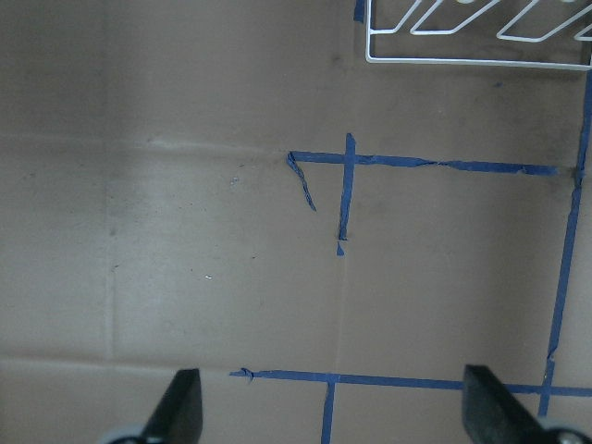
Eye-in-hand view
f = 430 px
| the spot at pixel 92,209 depth (from camera) | 0.46 m |
| the spot at pixel 13,269 distance to camera | 0.47 m |
| the spot at pixel 54,416 depth from viewpoint | 0.49 m |
